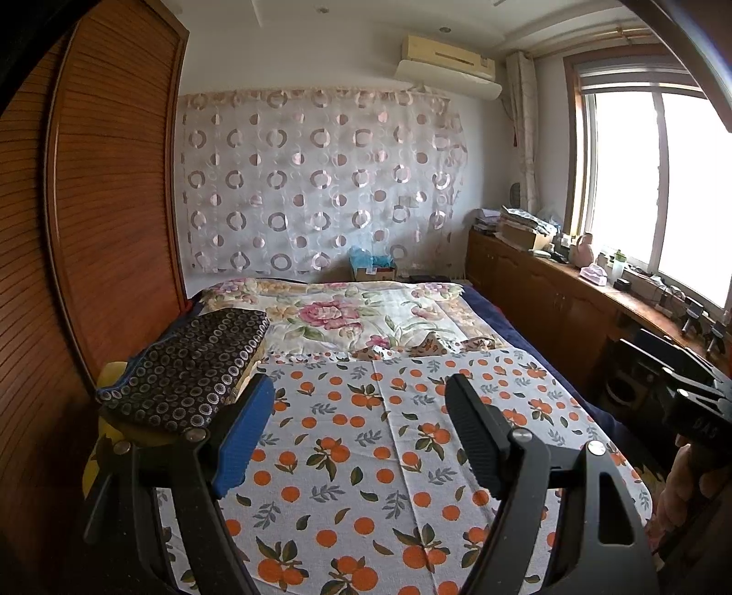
| the surface at (318, 215) z distance from camera (cm) | 193 |
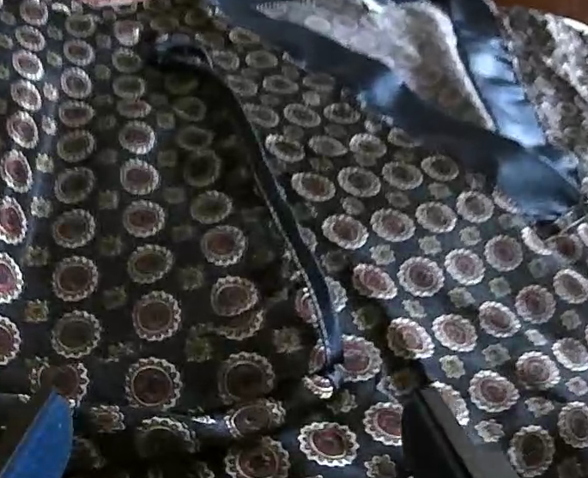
| the surface at (470, 26) z distance from camera (cm) | 35 |
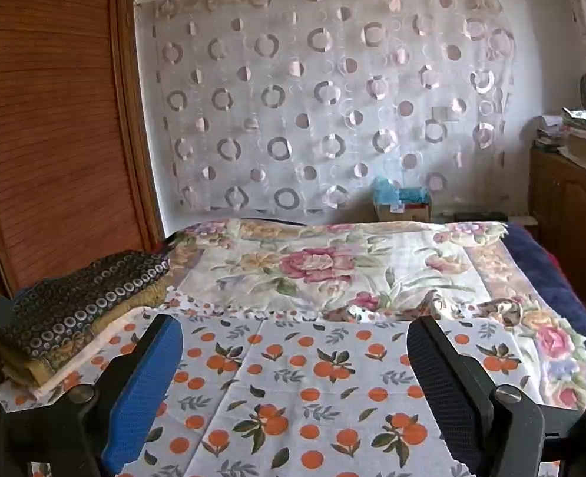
| the surface at (483, 204) z distance from camera (cm) | 195 |
